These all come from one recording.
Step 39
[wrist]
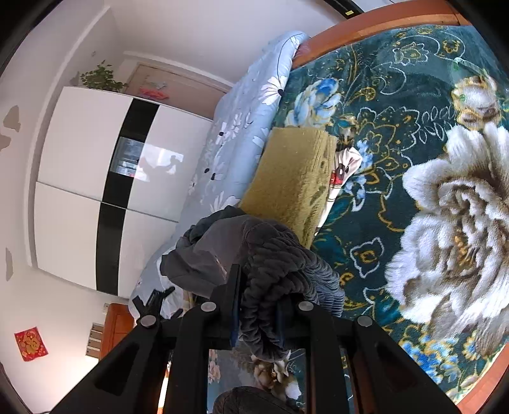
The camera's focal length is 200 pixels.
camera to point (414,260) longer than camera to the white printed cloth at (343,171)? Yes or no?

No

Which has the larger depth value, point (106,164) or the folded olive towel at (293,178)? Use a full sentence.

Between point (106,164) and the folded olive towel at (293,178), the object deeper in the scene is point (106,164).

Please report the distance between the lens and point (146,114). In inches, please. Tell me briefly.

Point (146,114) sits 55.2 inches from the camera.

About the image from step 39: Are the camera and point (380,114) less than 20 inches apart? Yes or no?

Yes

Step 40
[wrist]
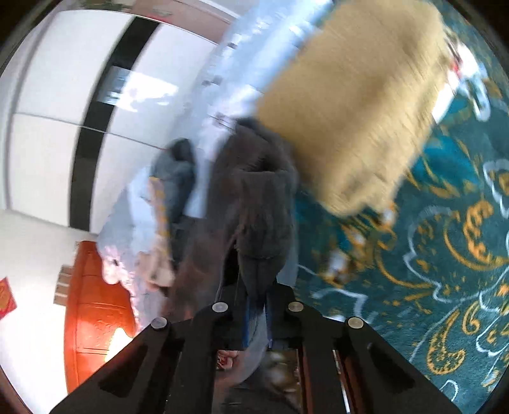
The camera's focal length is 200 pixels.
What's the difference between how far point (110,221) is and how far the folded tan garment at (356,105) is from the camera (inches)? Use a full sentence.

Relative to the folded tan garment at (356,105), point (110,221) is further back by 35.3 inches.

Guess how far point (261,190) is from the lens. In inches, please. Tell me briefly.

The distance between the lens and point (261,190) is 3.9 inches.

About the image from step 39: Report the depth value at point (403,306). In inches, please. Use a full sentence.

The distance between the camera and point (403,306) comes out to 6.6 inches.

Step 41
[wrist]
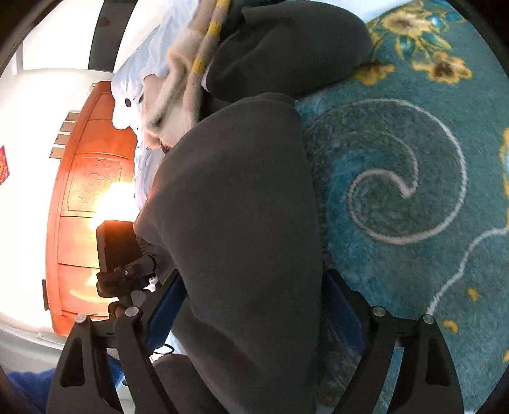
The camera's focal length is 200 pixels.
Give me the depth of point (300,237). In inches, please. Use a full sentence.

From the viewpoint of this photo, point (300,237) is 3.7 inches away.

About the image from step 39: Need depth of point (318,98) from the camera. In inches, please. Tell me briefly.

The scene depth at point (318,98) is 15.4 inches.

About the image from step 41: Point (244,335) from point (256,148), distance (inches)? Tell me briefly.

The distance of point (244,335) from point (256,148) is about 3.7 inches.

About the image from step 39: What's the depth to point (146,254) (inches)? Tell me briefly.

Point (146,254) has a depth from the camera of 69.4 inches.

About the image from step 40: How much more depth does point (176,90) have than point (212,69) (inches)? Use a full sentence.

How much farther point (176,90) is than point (212,69) from the camera: 16.8 inches.

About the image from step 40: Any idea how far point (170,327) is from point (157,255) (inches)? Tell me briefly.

The distance of point (170,327) from point (157,255) is about 17.9 inches.

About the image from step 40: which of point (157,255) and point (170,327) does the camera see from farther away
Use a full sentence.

Of point (157,255) and point (170,327), the one farther from the camera is point (157,255).

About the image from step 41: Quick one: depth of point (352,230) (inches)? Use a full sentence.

Seen from the camera, point (352,230) lies at a depth of 4.2 inches.

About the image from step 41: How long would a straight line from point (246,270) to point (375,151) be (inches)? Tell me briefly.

As the crow flies, point (246,270) to point (375,151) is 3.9 inches.

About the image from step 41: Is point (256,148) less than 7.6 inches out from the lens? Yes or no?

Yes

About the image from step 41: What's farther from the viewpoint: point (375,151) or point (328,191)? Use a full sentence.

Given point (375,151) and point (328,191), the farther one from the lens is point (328,191).

